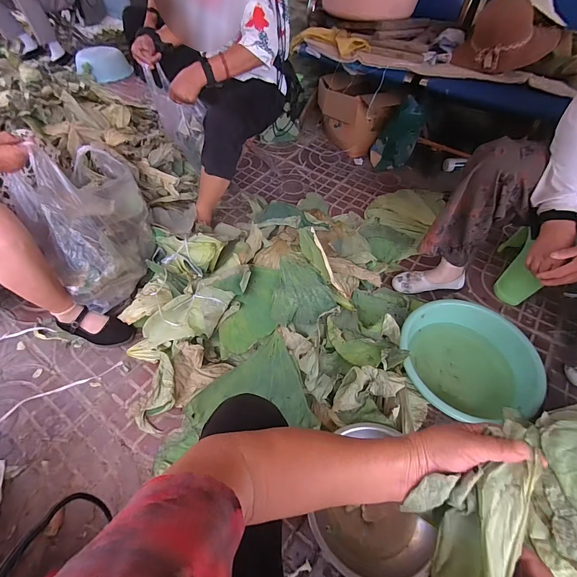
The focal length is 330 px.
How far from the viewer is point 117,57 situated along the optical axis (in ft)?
6.689

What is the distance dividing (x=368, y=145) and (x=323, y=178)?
295 mm

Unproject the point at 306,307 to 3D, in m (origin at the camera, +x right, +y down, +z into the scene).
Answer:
(0.050, 0.053, 0.900)

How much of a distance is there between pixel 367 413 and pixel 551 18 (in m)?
1.483

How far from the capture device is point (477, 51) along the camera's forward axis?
1110mm

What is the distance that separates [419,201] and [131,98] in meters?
1.657

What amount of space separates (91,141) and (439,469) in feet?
4.327

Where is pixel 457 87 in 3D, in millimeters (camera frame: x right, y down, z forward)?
(597, -707, 1140)

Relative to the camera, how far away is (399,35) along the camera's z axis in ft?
3.981

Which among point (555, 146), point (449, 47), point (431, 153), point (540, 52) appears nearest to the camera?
point (555, 146)

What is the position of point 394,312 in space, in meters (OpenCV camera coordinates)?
(0.313, 0.071, 0.958)

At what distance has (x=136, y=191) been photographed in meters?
1.056

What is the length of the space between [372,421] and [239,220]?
34.00 inches

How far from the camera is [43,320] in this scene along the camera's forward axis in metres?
0.981

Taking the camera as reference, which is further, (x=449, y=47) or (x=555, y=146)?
(x=449, y=47)

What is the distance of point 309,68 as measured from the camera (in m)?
1.699

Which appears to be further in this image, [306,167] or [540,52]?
[306,167]

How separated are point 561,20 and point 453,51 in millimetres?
333

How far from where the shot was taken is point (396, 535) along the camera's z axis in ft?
2.174

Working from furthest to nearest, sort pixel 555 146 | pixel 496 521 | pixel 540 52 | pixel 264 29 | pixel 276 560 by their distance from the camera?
pixel 540 52, pixel 264 29, pixel 555 146, pixel 276 560, pixel 496 521

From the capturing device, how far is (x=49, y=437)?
0.783 metres

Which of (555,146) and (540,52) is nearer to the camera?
(555,146)

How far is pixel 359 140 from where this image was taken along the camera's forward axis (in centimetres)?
151.2
